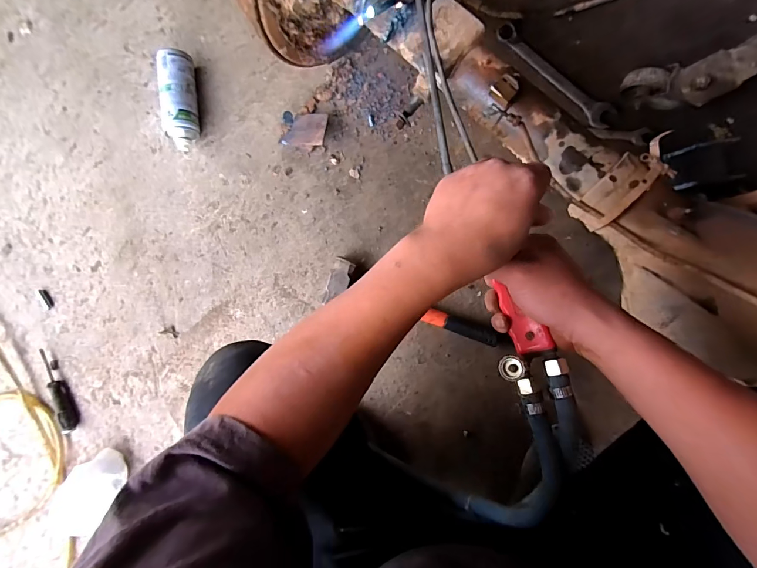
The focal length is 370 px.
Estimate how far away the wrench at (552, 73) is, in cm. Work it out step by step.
Edges: (497, 34), (608, 126)
Real size across the line of sight ≈ 25.3 cm
Size in pixels = √((608 - 497)² + (126 - 34)²) = 144 px
Distance from the camera = focal length · real size / size in pixels = 370 · 25.3 / 144 = 65.0 cm
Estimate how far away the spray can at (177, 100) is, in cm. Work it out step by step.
Edges: (174, 49), (182, 152)
Real size across the line of sight ≈ 20.9 cm
Size in pixels = √((182 - 174)² + (152 - 49)²) = 103 px
Distance from the camera = focal length · real size / size in pixels = 370 · 20.9 / 103 = 75.1 cm
